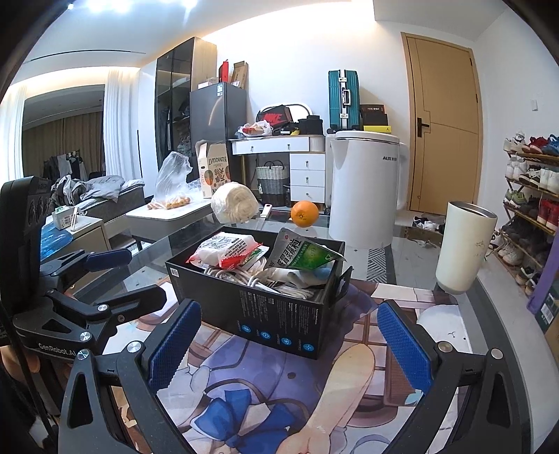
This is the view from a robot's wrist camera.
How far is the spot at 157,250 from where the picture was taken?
41.1 centimetres
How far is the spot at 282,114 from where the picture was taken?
203.1 centimetres
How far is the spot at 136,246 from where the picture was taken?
143.5 centimetres
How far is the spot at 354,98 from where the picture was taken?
152.6 centimetres
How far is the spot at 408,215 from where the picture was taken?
200.8 centimetres
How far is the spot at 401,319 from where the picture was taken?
8.5 centimetres
